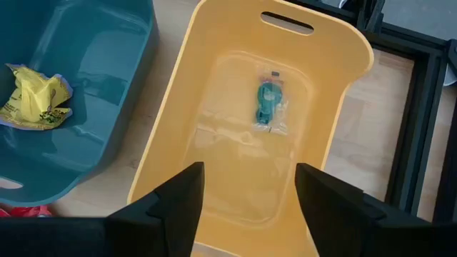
Q: Find: distance between gripper tips and the yellow packet near column 32, row 100. Reply in plain English.
A: 21.8 cm from the fingertips.
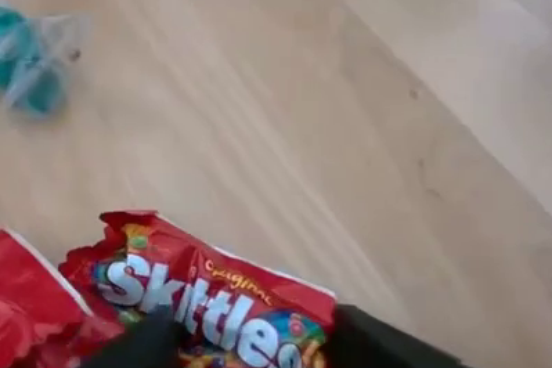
Q: Find: distance between gripper tips and the teal sweet near column 18, row 49. Reply in plain English.
A: 9.2 cm from the fingertips.
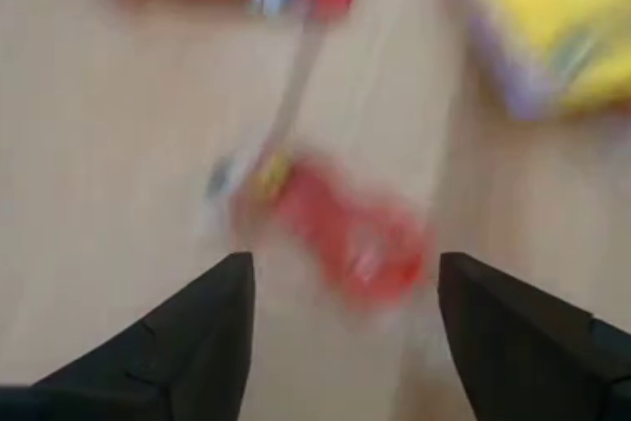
Q: Find: distance between gripper tips and the small red candy near column 341, row 227. Reply in plain English.
A: 3.5 cm from the fingertips.
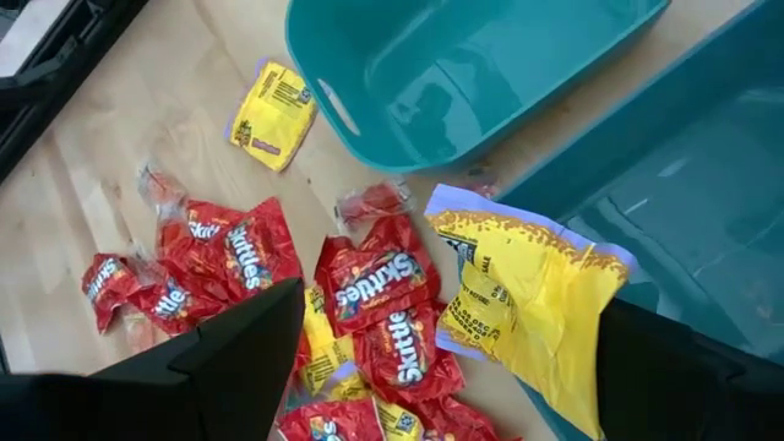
Q: Find: distance between gripper tips and the yellow packet near column 527, row 312. Reply in plain English.
A: 2.6 cm from the fingertips.
